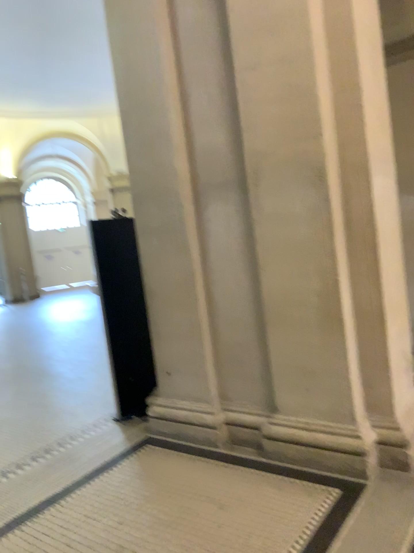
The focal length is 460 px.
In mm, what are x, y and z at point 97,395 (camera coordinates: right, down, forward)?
(-1170, 1269, 4824)

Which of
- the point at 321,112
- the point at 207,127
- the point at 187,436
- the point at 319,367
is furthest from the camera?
the point at 187,436

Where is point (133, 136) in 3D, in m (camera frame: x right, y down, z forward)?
(-0.56, -1.05, 3.45)

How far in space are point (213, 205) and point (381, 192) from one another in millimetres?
1120

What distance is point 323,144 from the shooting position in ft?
8.73

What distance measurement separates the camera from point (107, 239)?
4152mm

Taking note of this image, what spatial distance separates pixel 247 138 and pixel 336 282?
3.51ft

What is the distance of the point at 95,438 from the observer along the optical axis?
3.77m

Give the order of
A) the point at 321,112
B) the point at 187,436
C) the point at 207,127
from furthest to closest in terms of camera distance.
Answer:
the point at 187,436 → the point at 207,127 → the point at 321,112

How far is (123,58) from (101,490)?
3044 mm

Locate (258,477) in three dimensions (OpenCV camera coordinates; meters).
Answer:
(0.32, 1.27, 2.86)

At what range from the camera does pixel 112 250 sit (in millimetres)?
4152

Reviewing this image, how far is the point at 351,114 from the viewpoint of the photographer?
8.78 feet

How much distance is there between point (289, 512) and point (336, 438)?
55cm

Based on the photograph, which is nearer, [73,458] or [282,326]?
[282,326]

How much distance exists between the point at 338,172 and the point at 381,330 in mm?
987

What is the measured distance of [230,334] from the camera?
332 centimetres

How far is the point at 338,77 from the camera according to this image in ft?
8.77

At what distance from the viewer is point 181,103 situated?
3.29 metres

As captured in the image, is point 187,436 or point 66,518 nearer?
point 66,518

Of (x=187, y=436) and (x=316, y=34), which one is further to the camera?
(x=187, y=436)

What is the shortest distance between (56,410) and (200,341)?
80.4 inches

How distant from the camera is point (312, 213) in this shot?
2.72m
